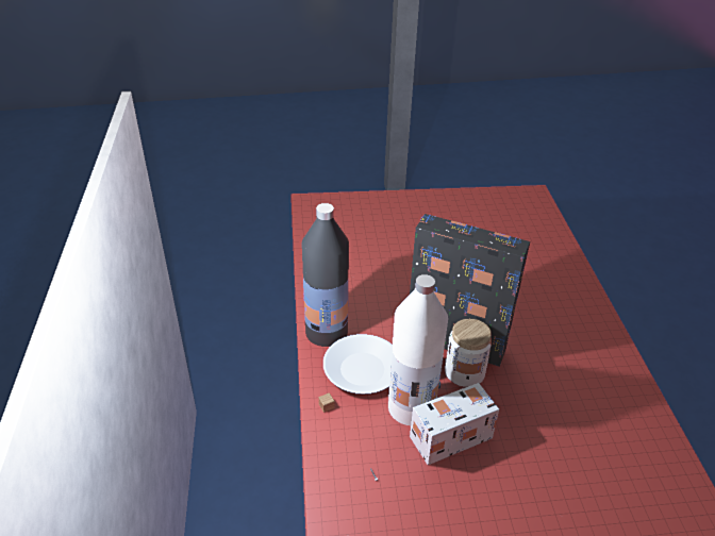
Work out how far the bottle at 326,279 is from the box at 453,423. Use m. Leave out the unit.
0.4
Is the gap between the camera and the plate at 360,364 smaller than 2 meters? Answer yes or no.
Yes.
Looking at this photo, what's the depth of point 498,262, in m? Leave out the unit.
1.2
What's the camera depth reading for the box at 453,423, in m? Leave out the unit.
1.2
distance camera point 346,521
Use m. Leave out the unit.
1.1
camera to the bottle at 326,279 longer than camera to point 293,438? Answer yes or no.
No.
Camera-to-point 365,338 range, in m? Leave out the unit.
1.4
